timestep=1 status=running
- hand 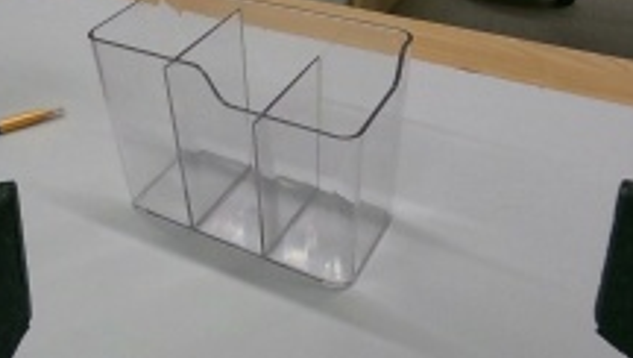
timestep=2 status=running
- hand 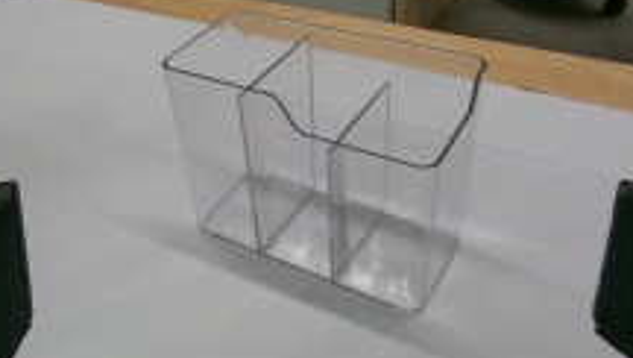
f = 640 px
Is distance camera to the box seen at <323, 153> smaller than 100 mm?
Nope.

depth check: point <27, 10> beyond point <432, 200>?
Yep.

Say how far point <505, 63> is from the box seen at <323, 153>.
Around 287 mm.

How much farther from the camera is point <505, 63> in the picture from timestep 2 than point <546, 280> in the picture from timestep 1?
202 mm.

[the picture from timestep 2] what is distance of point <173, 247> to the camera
Around 328 mm.

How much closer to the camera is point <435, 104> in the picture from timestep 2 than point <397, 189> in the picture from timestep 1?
58 mm.

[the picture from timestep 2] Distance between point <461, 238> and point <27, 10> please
Around 471 mm.

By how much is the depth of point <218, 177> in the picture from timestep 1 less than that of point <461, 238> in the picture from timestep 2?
48 mm.

